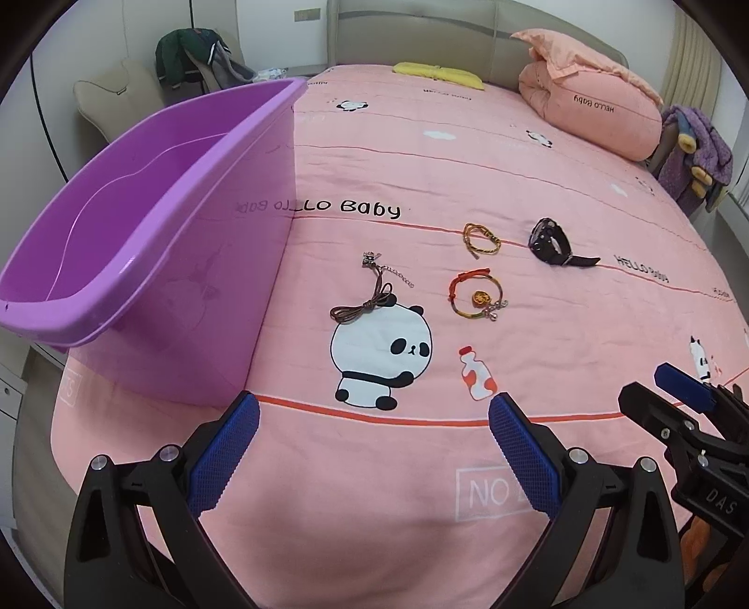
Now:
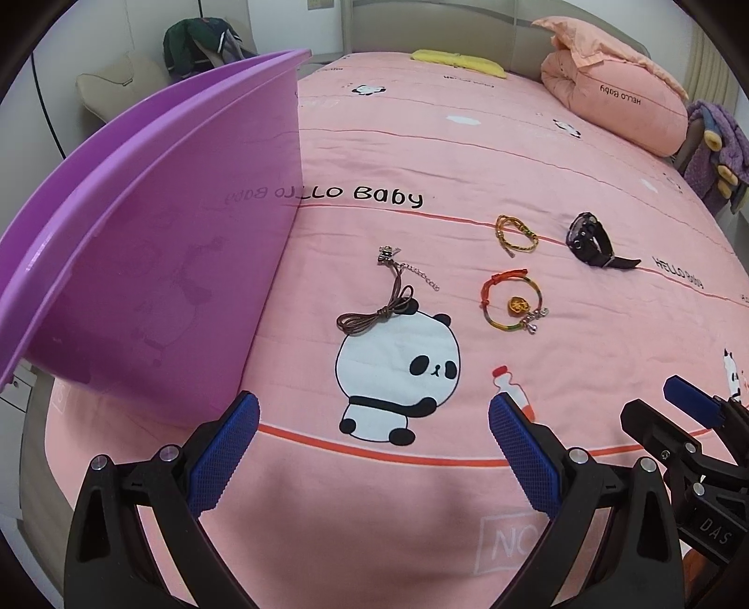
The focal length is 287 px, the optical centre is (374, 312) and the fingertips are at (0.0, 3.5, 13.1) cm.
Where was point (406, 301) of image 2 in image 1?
[387, 296]
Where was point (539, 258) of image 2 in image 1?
[501, 259]
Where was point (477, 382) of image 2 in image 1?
[446, 359]
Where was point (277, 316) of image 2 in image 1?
[280, 309]
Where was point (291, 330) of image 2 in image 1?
[292, 321]
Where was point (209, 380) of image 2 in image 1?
[223, 361]
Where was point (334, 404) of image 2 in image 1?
[330, 378]
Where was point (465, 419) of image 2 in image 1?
[438, 388]
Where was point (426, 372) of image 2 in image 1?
[404, 352]
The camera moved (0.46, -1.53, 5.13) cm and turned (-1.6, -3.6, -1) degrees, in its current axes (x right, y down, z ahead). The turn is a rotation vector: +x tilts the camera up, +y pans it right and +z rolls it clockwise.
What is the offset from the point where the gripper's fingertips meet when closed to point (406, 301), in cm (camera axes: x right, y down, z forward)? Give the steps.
Match in image 1: (387, 296)
Lens distortion: small
With the camera's turn undone = (387, 296) rotated by (1.6, 3.6, 1) degrees = (406, 288)
Disparity in y = 288 − 301 = -13 px
Pixels from centre = 288 − 312 = -24 px
Depth = (focal length × move down − pixels from centre × move ahead) ÷ disparity = (287 × (-1.53) − (-24) × 5.13) ÷ (-13) = (-439.11 − (-123.12)) ÷ (-13) = -315.99 ÷ (-13) = 24.3 cm
Right of the camera = (x − centre x) × depth ÷ focal length = (406 − 374) × 24.3 ÷ 287 = 2.7 cm
Down from the camera = (y − centre y) × depth ÷ focal length = (301 − 312) × 24.3 ÷ 287 = -0.9 cm
From the fingertips = (right, down, depth) − fingertips = (2.7, -0.9, 24.3) − (0.0, 3.5, 13.1) = (2.7, -4.4, 11.2) cm
Is that point where the fingertips would close? no
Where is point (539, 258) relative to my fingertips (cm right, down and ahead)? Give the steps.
Match in image 1: (501, 259)
Lens distortion: too large to triangulate
Depth ≈ 27.1 cm
Right of the camera ≈ 17.8 cm
Down from the camera ≈ -5.9 cm
From the fingertips = (right, down, depth) − fingertips = (17.8, -5.9, 27.1) − (0.0, 3.5, 13.1) = (17.8, -9.4, 14.0) cm
Is that point where the fingertips would close? no
